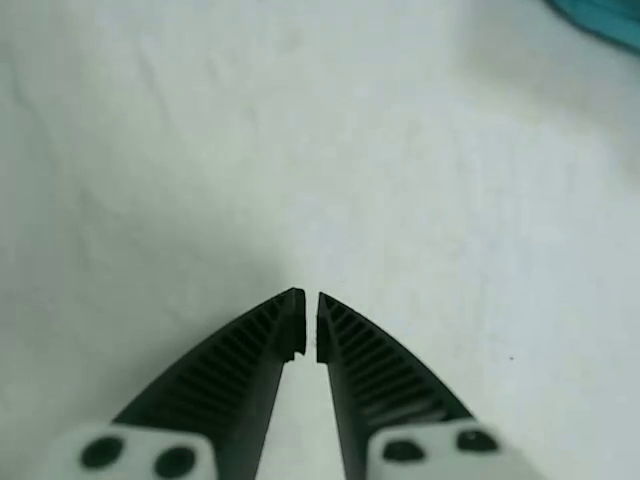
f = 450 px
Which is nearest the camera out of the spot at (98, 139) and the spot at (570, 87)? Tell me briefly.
The spot at (98, 139) is nearer the lens.
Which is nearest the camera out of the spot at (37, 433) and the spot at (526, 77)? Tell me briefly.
The spot at (37, 433) is nearer the lens.
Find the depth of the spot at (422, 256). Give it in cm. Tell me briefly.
Looks like 15.1cm.
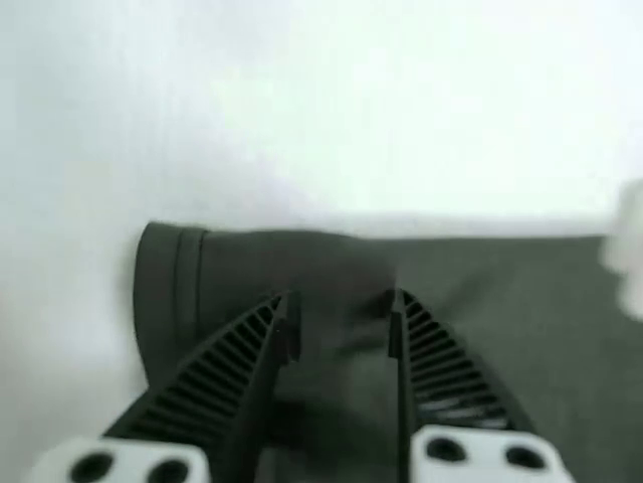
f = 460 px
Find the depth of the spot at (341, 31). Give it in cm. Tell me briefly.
Looks like 12.9cm.
